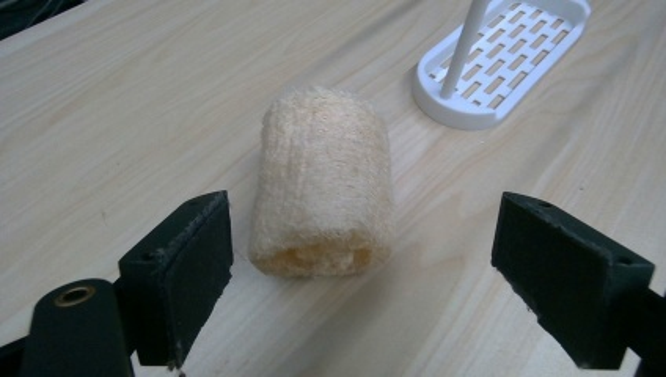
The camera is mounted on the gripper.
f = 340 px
depth from camera for the tan loofah roll at (325,189)
[A] 5 in [B] 10 in [C] 20 in [D] 39 in
[A]

For the log: distance between the point at (109,355) and the white slotted rack at (503,54)?
[A] 5 in [B] 4 in [C] 8 in [D] 11 in
[D]

Range to the point at (633,131)?
[A] 29 in [B] 53 in [C] 9 in [D] 16 in
[C]

Okay, how far behind the point at (274,286) does the white slotted rack at (503,54) sit?
[A] 1 in [B] 3 in [C] 5 in [D] 2 in
[B]

